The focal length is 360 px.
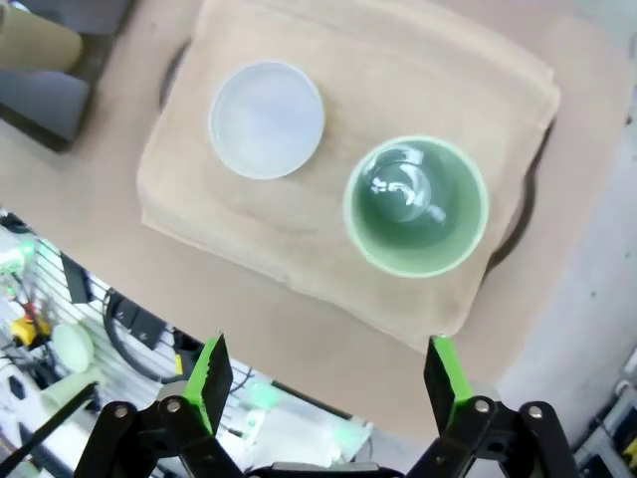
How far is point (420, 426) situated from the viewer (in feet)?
1.41

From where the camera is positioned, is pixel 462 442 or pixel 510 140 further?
pixel 510 140

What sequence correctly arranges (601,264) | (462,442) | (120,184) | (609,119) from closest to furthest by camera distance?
(462,442) → (609,119) → (120,184) → (601,264)

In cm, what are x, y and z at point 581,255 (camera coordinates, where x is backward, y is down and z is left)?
(-116.3, 3.3, -101.5)

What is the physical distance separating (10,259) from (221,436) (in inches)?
24.66

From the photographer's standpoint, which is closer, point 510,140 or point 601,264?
point 510,140

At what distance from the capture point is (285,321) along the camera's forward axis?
16.71 inches

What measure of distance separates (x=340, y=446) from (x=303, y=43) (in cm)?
65.6

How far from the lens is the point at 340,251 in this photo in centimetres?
38.0

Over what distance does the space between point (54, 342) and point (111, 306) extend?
21.1 centimetres

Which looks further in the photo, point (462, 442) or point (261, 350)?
point (261, 350)

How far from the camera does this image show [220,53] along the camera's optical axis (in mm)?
349

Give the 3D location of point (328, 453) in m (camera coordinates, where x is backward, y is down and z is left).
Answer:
(-0.570, 0.367, -0.011)

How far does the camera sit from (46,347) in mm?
664

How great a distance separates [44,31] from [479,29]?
52.7 centimetres

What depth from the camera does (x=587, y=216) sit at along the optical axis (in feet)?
1.11

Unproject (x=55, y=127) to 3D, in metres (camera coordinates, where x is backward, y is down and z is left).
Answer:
(-0.416, -0.179, 0.402)

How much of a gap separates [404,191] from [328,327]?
17.9 centimetres

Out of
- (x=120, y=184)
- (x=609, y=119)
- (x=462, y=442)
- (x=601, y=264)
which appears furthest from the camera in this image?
(x=601, y=264)

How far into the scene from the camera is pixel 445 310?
0.37 metres

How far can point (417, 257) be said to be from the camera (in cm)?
25.3

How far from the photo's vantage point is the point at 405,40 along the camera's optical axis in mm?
325

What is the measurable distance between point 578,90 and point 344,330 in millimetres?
397
